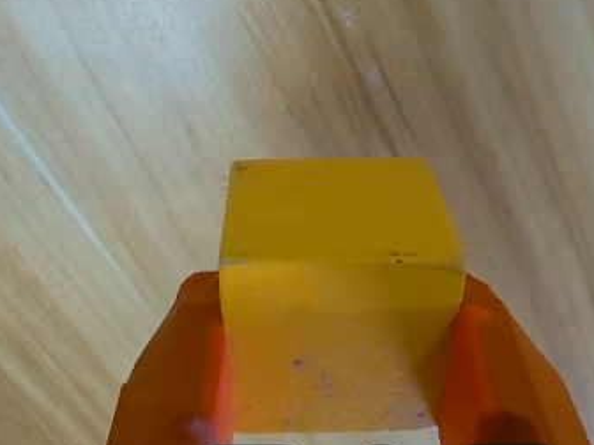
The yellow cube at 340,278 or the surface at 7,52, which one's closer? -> Looks like the yellow cube at 340,278.
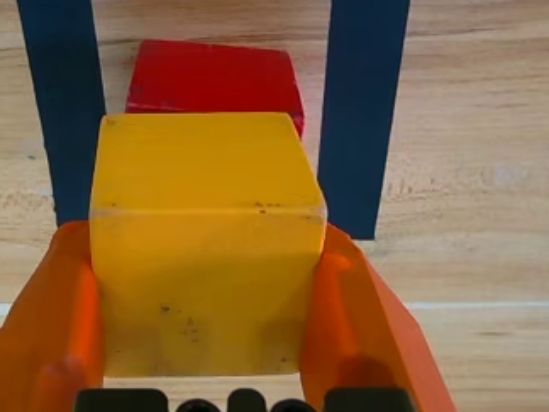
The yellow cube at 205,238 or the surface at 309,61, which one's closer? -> Looks like the yellow cube at 205,238.
